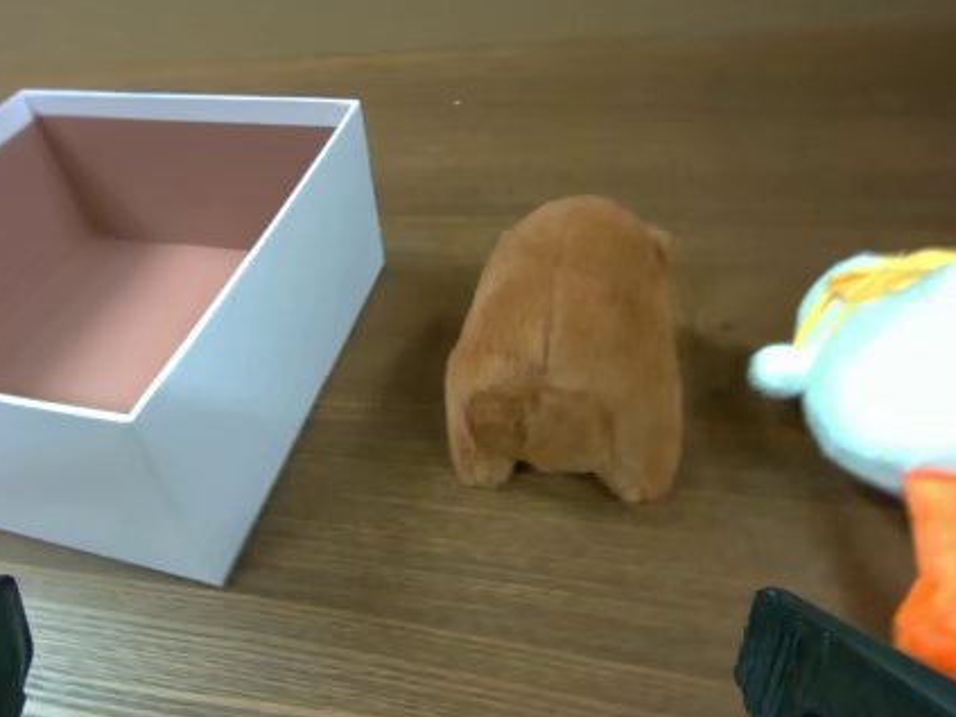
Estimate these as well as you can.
**Question:** Give the straight-line distance between the brown plush and the tool tip.
(A) 14.6cm (B) 7.3cm (C) 29.1cm (D) 58.1cm
**Answer:** (A)

**Question:** Give the straight-line distance between the duck and the tool tip.
(A) 9.1cm (B) 43.0cm (C) 19.8cm (D) 93.5cm
**Answer:** (C)

